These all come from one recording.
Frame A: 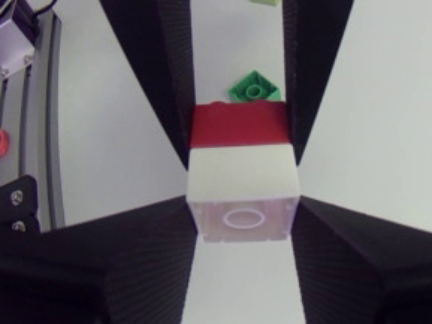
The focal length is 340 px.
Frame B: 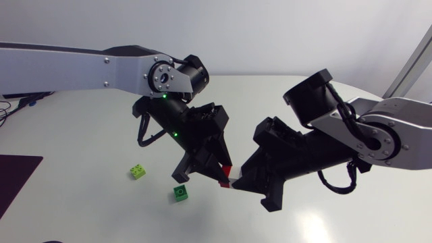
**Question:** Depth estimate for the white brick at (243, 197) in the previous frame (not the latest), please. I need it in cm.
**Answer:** Approximately 10.1 centimetres.

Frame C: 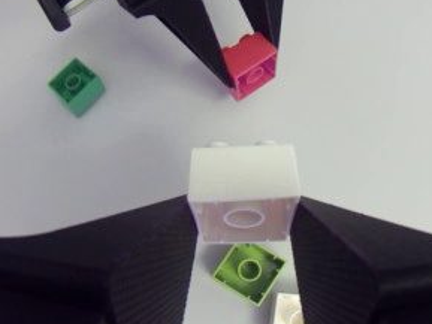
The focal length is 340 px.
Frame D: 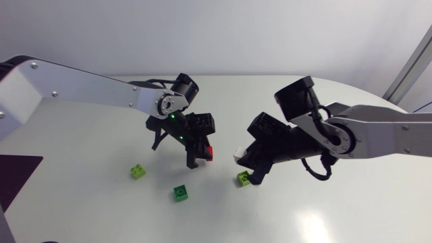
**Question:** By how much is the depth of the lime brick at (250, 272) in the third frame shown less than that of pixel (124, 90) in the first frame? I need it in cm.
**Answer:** 15.6 centimetres.

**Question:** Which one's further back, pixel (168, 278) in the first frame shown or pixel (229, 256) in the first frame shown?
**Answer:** Pixel (229, 256) in the first frame shown.

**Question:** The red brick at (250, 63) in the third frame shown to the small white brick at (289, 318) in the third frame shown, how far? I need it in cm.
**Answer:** Approximately 14.8 centimetres.

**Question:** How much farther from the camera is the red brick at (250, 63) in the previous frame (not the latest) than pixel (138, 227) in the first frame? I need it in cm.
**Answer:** 11.9 centimetres.

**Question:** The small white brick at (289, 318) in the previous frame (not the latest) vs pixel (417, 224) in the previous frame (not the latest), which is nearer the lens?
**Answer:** The small white brick at (289, 318) in the previous frame (not the latest).

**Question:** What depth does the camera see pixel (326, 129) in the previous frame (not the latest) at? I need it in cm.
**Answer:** Approximately 23.6 centimetres.

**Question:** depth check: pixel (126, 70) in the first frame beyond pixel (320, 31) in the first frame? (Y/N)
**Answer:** Y.

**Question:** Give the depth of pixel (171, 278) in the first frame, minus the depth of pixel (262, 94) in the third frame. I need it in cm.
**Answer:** -16.6 centimetres.

